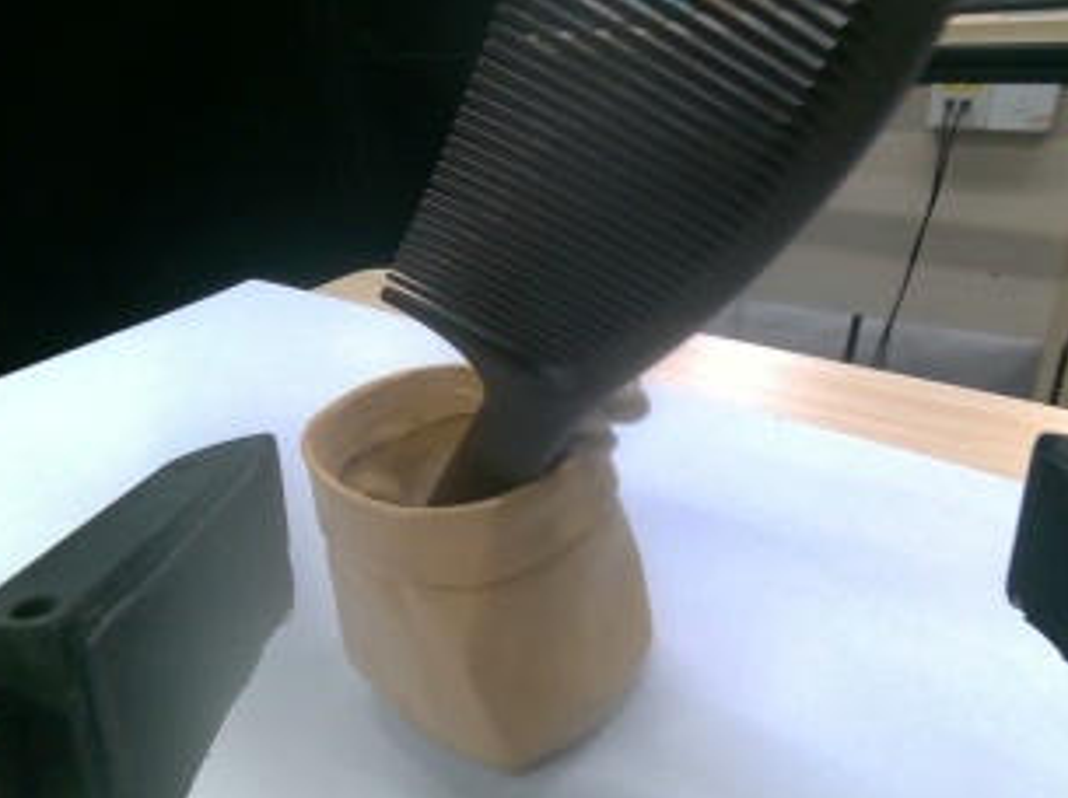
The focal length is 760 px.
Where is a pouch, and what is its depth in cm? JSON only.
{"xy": [488, 572], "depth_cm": 15.9}
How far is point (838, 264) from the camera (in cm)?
139.5
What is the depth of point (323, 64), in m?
1.33
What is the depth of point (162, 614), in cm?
6.3
